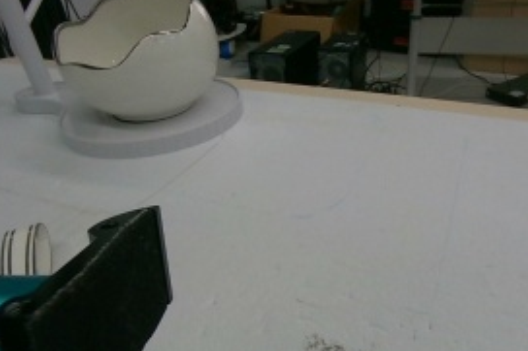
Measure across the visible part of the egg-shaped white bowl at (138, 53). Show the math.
True span: about 12.7 cm
Opposite edges: (65, 81), (214, 31)
Apparent span = sqrt((214 - 65)^2 + (81 - 31)^2) = 157 px
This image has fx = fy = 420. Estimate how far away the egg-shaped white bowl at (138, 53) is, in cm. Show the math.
Distance from the camera = focal length * true span / apparent span = 420 * 12.7 / 157 = 34.0 cm
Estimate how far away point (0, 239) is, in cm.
26.5
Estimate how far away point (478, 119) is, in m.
0.39
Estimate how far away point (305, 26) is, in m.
2.44
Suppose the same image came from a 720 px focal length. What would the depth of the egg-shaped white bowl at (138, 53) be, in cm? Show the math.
Distance from the camera = focal length * true span / apparent span = 720 * 12.7 / 157 = 58.2 cm
